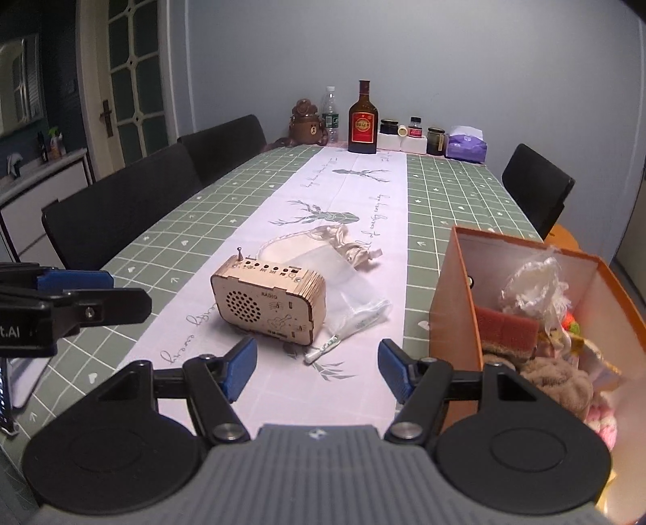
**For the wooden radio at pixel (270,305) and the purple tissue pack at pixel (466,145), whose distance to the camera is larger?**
purple tissue pack

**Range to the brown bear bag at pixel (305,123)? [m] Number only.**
1.013

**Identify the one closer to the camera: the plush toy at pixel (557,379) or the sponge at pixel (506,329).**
plush toy

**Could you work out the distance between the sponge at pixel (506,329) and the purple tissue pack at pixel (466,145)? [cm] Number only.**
94.1

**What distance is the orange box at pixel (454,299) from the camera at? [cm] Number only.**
23.9

